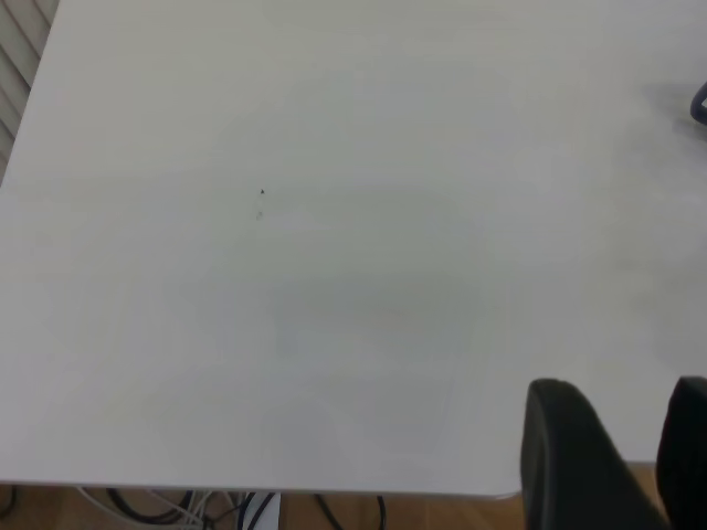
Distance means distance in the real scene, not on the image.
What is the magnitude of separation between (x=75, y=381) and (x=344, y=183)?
0.25 m

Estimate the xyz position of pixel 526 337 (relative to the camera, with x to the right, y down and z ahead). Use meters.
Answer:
(0.117, 0.046, 0.481)

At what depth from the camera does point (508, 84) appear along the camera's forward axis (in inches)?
23.29

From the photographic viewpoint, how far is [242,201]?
0.54 metres

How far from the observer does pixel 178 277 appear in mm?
513

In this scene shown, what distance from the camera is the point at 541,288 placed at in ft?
1.64

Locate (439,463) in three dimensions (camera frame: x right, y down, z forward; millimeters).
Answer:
(51, 124, 443)

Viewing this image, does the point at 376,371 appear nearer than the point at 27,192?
Yes

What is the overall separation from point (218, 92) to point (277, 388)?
27.9 centimetres

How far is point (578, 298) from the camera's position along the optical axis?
494 mm

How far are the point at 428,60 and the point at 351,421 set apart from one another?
334mm

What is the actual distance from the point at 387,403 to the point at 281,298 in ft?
0.37

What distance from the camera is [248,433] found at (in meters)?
0.46

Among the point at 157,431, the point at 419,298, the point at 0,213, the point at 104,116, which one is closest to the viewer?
the point at 157,431

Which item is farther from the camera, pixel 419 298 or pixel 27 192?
pixel 27 192

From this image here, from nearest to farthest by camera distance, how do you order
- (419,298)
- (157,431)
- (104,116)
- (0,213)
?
(157,431) < (419,298) < (0,213) < (104,116)

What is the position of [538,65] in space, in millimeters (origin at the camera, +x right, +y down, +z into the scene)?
(156, -183, 601)

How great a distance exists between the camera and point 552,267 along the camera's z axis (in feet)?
1.66

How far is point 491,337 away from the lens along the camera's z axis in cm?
48.2

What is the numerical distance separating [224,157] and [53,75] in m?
0.19

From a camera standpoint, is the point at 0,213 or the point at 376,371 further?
the point at 0,213

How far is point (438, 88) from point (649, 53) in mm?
190

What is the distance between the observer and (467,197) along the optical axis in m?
0.54
